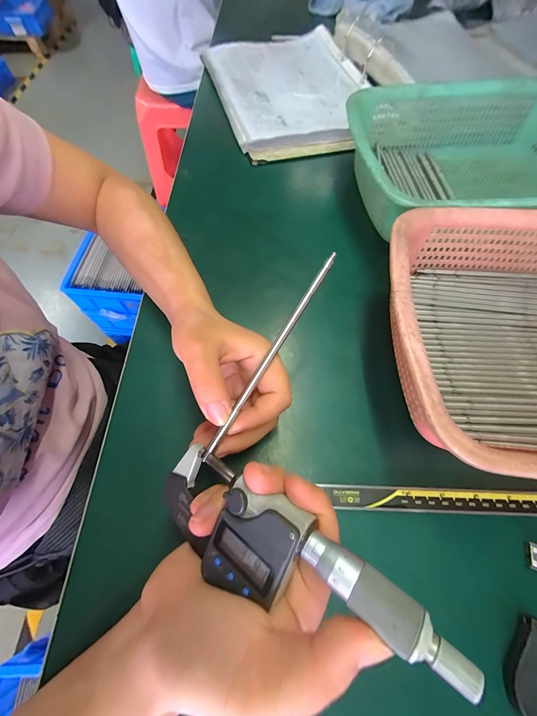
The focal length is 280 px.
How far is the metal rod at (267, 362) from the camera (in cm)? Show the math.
Opposite edges: (335, 253), (203, 460)
Physical size ≈ 16.3 cm
Size in the image = sqrt((335 - 203)^2 + (460 - 253)^2) = 246 px
Distance = focal length * physical size / size in the image = 280 * 16.3 / 246 = 18.6 cm
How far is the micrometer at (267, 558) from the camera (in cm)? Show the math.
Opposite edges: (167, 492), (484, 681)
Physical size ≈ 17.6 cm
Size in the image = sqrt((484 - 167)^2 + (681 - 492)^2) = 369 px
Distance = focal length * physical size / size in the image = 280 * 17.6 / 369 = 13.4 cm
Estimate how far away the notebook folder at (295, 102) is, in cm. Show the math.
Opposite edges: (223, 108), (368, 81)
Physical size ≈ 24.7 cm
Size in the image = sqrt((368 - 223)^2 + (108 - 81)^2) = 147 px
Distance = focal length * physical size / size in the image = 280 * 24.7 / 147 = 47.0 cm
